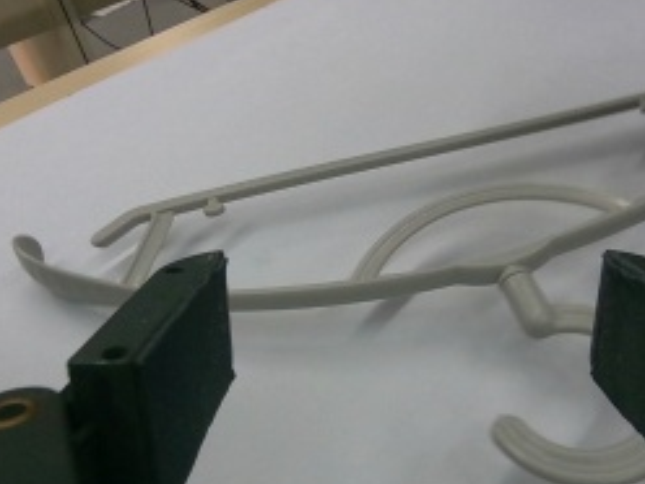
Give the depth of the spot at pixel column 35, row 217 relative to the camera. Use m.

About 0.334m

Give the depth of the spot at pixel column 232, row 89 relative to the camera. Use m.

About 0.419m

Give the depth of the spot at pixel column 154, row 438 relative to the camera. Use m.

About 0.072m

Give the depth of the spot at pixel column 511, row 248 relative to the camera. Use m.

About 0.259m

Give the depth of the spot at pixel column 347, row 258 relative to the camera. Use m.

About 0.271m

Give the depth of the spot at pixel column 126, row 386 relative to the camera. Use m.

About 0.069m

